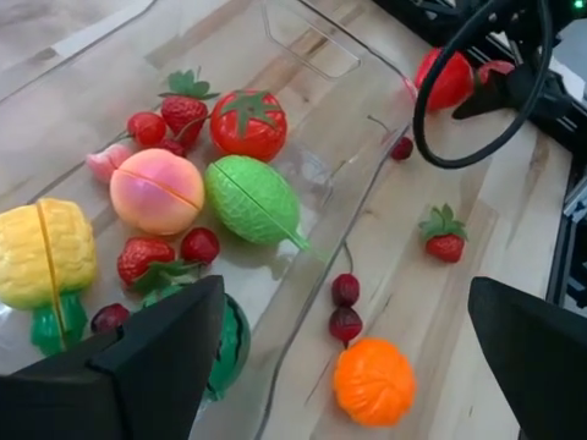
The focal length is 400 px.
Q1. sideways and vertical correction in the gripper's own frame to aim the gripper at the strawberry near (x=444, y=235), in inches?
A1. Move 3.7 in right and 2.4 in down.

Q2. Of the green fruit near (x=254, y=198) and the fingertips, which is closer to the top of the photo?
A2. The green fruit near (x=254, y=198) is closer to the top edge than the fingertips.

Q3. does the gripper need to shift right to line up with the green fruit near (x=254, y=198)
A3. no

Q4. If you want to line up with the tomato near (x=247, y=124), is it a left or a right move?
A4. Left, I think.

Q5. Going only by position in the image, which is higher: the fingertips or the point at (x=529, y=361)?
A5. In the image, the fingertips appear higher than the point at (x=529, y=361).

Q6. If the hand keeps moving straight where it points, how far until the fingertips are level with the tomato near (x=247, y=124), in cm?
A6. Roughly 17.4 cm ahead of the tips.

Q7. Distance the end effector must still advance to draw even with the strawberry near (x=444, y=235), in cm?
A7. Around 20.0 cm to go.

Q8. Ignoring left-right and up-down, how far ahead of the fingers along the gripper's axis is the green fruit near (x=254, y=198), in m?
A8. Close to 0.138 m.

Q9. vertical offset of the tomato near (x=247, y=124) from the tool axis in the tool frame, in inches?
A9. Go 1.1 in up.

